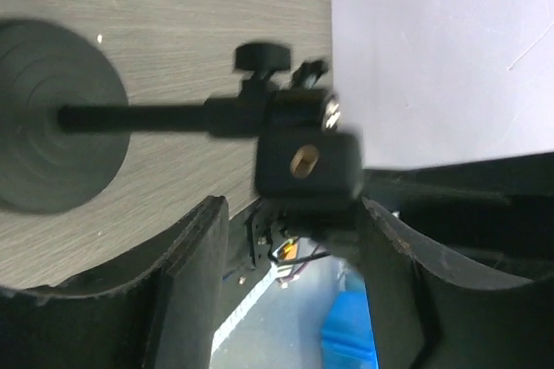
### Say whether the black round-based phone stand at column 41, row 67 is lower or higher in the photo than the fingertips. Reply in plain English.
In the photo, the black round-based phone stand at column 41, row 67 appears higher than the fingertips.

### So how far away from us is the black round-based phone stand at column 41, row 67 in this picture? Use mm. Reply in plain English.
The z-distance from the camera to the black round-based phone stand is 208 mm.

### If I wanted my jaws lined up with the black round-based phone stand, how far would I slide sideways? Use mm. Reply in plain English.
The left/right displacement of the black round-based phone stand relative to the tool tip is 137 mm to the left.

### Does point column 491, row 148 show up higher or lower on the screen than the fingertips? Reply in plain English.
Point column 491, row 148 is higher in the image.

